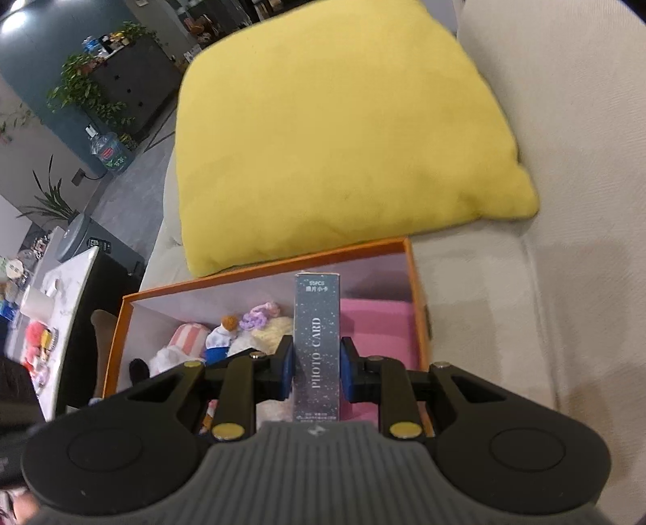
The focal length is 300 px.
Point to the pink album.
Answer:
(376,323)

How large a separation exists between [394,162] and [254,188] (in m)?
0.14

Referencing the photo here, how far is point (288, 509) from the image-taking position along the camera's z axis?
0.04 metres

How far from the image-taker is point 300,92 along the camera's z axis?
0.854 feet

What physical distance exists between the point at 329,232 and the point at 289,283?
86 millimetres

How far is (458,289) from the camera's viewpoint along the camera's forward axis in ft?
0.88

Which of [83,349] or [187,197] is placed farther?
[83,349]

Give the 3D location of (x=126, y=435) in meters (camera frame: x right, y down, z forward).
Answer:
(-0.042, 0.033, 0.047)

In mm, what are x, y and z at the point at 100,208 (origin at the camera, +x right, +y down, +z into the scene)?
(-1695, -510, 1787)

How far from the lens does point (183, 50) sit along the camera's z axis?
2206 mm

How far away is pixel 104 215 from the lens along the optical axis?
1684 mm

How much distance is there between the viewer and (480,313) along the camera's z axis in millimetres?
253

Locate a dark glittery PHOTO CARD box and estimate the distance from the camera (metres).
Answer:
(317,347), 0.131 metres

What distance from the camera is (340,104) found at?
248 mm

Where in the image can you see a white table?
[61,291]

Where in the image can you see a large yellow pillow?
(343, 133)

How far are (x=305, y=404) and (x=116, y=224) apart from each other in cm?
191.2

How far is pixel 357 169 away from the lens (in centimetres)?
25.4

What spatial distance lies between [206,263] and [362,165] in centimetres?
21.4

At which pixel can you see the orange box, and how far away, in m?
(263,271), 0.207 m

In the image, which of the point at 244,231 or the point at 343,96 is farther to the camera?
the point at 244,231
